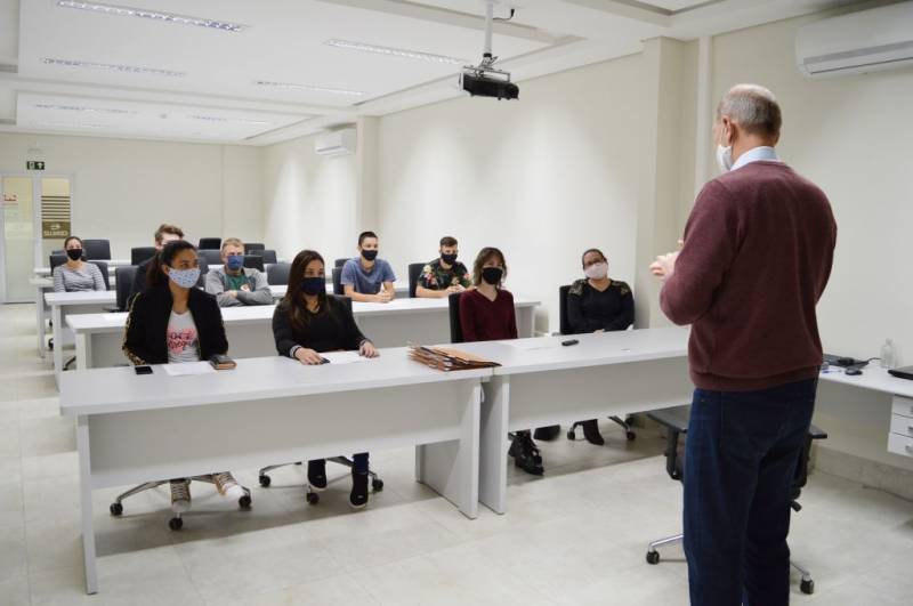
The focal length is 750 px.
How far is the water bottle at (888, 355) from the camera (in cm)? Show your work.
Opposite edges: (887, 338), (888, 369)
Actual size ≈ 17.0 cm
Size in pixels = √((888 − 887)² + (369 − 338)²) = 31 px
Distance from the camera = focal length × actual size / size in pixels = 750 × 17.0 / 31 = 411.3 cm
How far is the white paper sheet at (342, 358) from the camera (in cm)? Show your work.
Opposite edges: (326, 360), (368, 358)
Actual size ≈ 20.8 cm
Size in pixels = √((368 − 326)² + (360 − 358)²) = 42 px
Distance from the camera = focal length × actual size / size in pixels = 750 × 20.8 / 42 = 371.4 cm
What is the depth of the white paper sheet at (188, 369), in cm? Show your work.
Opposite edges: (162, 370), (213, 367)
Actual size ≈ 23.3 cm
Size in pixels = √((213 − 162)² + (370 − 367)²) = 51 px
Distance from the camera = focal length × actual size / size in pixels = 750 × 23.3 / 51 = 342.6 cm
